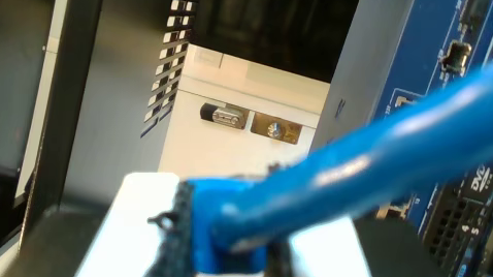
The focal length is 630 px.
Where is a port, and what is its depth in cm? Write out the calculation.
Pixel: (456, 59)
Edge pixels: (450, 73), (460, 41)
Span in pixels = √((460 - 450)² + (73 - 41)²) = 34 px
Physical span ≈ 1.6 cm
Distance from the camera = focal length × physical span / span in pixels = 630 × 1.6 / 34 = 29.6 cm
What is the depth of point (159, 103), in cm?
59.8
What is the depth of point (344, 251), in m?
0.09
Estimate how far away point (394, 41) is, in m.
0.33
